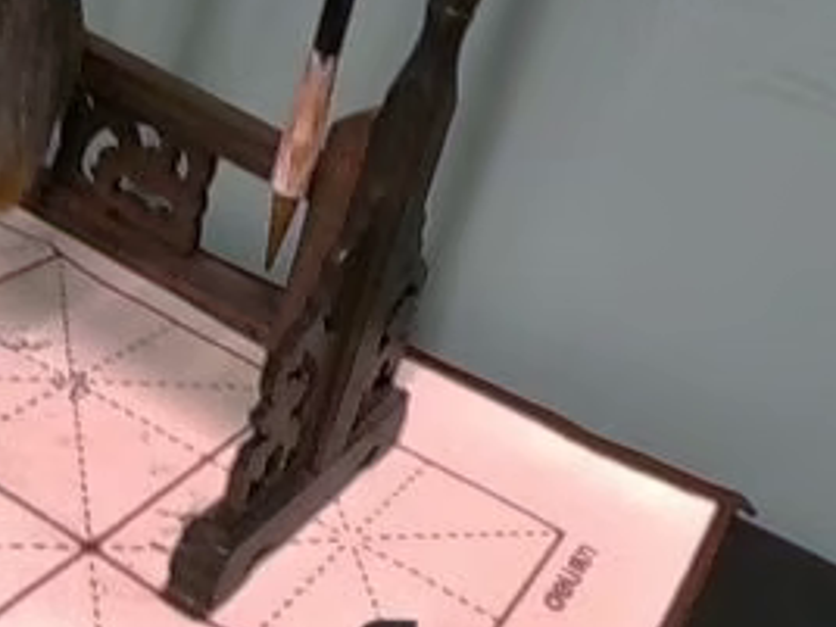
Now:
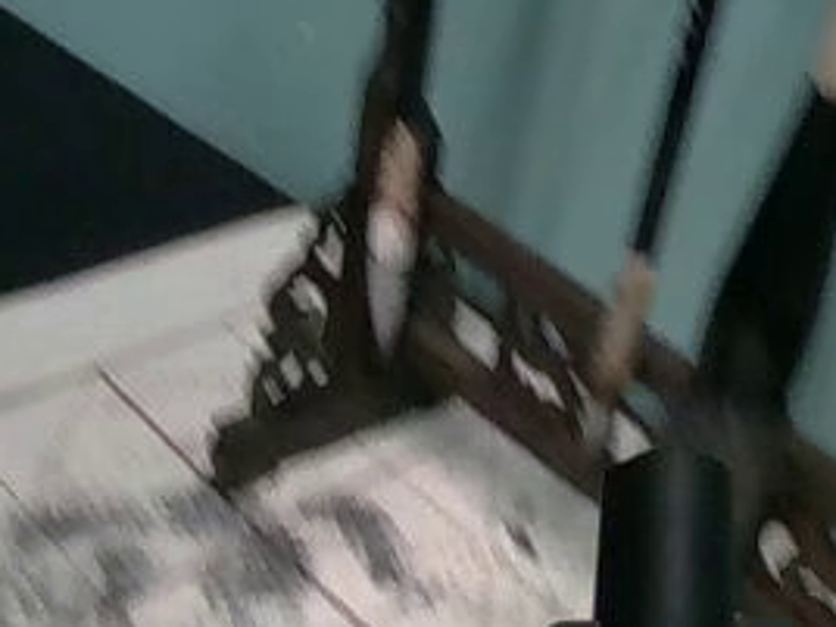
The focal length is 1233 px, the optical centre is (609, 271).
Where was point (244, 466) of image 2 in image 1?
out of view
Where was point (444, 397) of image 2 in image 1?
out of view
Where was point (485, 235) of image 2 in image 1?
out of view
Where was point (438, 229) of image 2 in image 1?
out of view
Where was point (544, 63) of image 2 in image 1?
out of view
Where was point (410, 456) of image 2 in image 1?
out of view
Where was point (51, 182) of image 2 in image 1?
out of view
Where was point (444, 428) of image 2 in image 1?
out of view
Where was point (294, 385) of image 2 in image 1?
out of view
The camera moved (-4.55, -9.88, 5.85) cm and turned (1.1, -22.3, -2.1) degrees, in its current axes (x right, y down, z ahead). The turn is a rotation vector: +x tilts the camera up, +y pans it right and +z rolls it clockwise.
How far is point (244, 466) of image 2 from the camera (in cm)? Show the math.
In image 1: out of view, so can't triangulate
Depth ≈ 39.2 cm
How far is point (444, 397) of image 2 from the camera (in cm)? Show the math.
In image 1: out of view, so can't triangulate
Depth ≈ 44.7 cm
